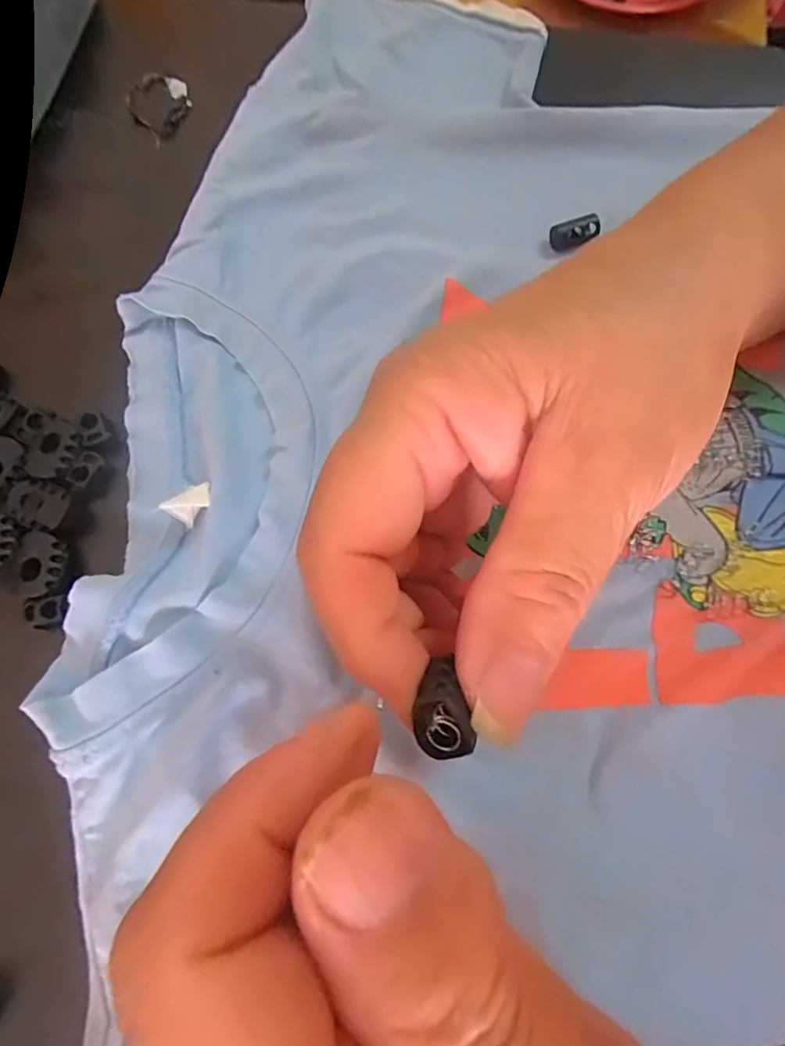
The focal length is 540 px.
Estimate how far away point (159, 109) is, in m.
0.25
